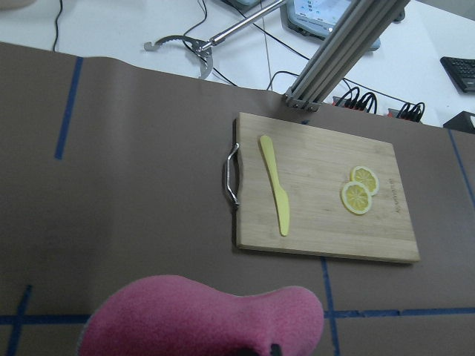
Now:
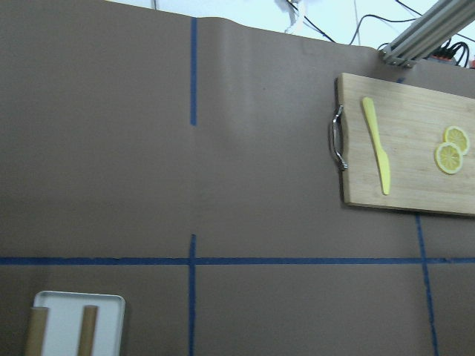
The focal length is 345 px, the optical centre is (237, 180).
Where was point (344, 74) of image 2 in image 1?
[241, 113]
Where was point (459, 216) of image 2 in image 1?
[373, 261]
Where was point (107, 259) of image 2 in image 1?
out of view
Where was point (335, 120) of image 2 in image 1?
[229, 157]
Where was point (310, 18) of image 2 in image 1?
[221, 71]
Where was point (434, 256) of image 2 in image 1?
[344, 309]
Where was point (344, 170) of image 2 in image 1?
[237, 209]
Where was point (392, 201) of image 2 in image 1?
[292, 243]
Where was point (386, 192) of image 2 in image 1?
[284, 233]
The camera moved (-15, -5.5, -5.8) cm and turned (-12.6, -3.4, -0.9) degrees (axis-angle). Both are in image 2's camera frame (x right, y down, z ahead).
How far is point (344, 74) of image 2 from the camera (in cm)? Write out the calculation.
Match in image 1: (241, 113)
Lens distortion: small
Without the rotation = (241, 113) rotated by (12.6, 3.4, 0.9) degrees = (264, 29)
Shift in x = 264 - 344 = -80 px
Pixels from centre = 264 - 237 = 27 px
Depth = (focal length · move right - pixels from centre · move ahead) / shift = (345 · (-15) - 27 · (-5.8)) / (-80) = (-5175 - (-156.6)) / (-80) = -5018.4 / (-80) = 62.7 cm
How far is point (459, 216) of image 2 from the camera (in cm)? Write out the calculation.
Match in image 1: (373, 261)
Lens distortion: small
Without the rotation = (373, 261) rotated by (12.6, 3.4, 0.9) degrees = (392, 187)
Shift in x = 392 - 459 = -67 px
Pixels from centre = 392 - 237 = 155 px
Depth = (focal length · move right - pixels from centre · move ahead) / shift = (345 · (-15) - 155 · (-5.8)) / (-67) = (-5175 - (-899)) / (-67) = -4276 / (-67) = 63.8 cm
